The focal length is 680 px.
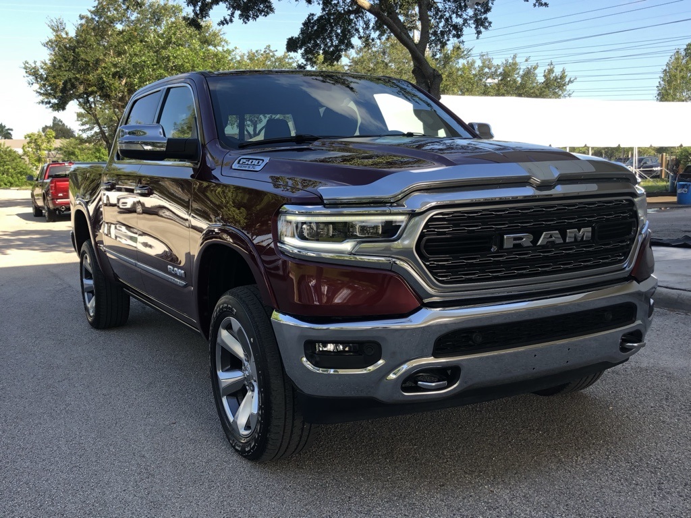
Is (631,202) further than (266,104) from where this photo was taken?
No

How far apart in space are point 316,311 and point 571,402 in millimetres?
2099

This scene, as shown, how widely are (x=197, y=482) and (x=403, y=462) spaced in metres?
1.01

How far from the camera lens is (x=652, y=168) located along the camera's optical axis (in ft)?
130

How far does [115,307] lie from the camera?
619cm

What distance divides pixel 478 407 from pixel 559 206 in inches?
62.5

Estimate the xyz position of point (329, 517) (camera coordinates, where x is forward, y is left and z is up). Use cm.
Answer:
(290, 7, -110)

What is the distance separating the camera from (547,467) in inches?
129

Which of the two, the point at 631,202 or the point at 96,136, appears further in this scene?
the point at 96,136

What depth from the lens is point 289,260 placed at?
9.36ft

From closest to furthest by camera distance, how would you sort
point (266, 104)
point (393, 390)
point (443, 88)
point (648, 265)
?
point (393, 390)
point (648, 265)
point (266, 104)
point (443, 88)

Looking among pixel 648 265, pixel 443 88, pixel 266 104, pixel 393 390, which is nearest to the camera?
pixel 393 390

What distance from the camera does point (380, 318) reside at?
9.04 ft

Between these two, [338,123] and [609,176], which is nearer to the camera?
[609,176]

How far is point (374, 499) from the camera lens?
305cm

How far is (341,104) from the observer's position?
4492 millimetres

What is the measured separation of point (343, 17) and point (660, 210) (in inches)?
423

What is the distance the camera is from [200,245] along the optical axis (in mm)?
3732

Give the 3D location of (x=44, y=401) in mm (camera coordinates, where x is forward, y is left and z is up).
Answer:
(4484, 1980, -938)

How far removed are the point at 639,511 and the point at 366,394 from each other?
123 centimetres

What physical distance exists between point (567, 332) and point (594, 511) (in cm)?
75

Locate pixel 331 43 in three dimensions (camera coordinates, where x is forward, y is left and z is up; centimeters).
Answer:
(1923, 39, 608)

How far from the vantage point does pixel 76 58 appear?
31.9m
